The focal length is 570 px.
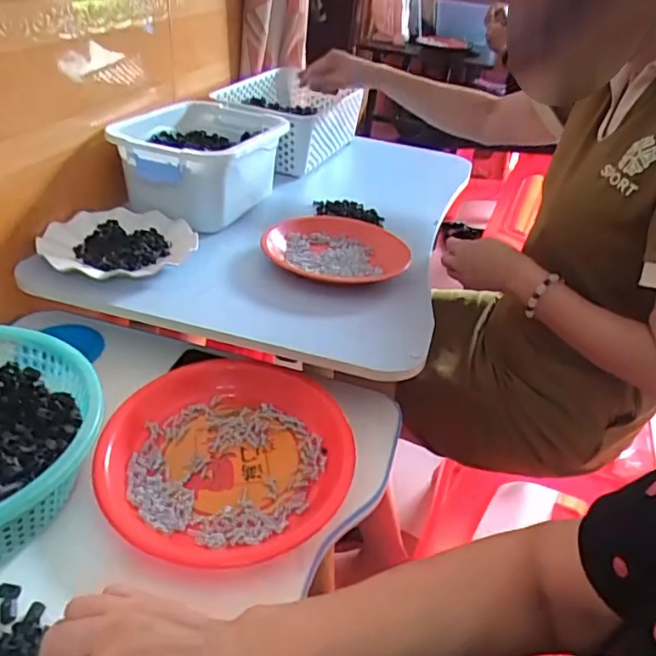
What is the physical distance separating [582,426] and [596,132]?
1.312ft

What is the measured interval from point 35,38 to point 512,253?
2.248 feet

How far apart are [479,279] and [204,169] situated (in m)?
0.410

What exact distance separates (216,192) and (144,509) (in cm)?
48.9

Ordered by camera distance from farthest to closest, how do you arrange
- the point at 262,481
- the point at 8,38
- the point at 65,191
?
the point at 65,191 > the point at 8,38 > the point at 262,481

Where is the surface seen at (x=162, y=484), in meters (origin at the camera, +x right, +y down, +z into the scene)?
(-0.148, 0.141, 0.508)

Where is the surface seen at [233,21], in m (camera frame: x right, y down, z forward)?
(-0.205, -0.663, 1.226)

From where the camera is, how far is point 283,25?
117.3 centimetres

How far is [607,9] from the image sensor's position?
2.274ft

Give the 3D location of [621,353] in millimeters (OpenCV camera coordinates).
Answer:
(359, 31, 692)

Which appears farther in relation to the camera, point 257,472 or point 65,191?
point 65,191

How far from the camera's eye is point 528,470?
0.831m

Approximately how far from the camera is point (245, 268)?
72.8cm

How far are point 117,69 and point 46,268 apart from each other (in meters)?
0.903

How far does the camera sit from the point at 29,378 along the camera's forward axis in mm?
549

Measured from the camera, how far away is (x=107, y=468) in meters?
0.494

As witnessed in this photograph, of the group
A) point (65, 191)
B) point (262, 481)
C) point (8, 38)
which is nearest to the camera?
point (262, 481)

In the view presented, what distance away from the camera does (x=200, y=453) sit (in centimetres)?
54.0

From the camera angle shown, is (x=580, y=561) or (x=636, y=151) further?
(x=636, y=151)

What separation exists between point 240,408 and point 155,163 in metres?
0.400

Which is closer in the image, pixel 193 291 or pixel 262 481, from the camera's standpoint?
pixel 262 481

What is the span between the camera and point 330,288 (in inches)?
27.54

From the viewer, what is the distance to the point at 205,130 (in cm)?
104.1
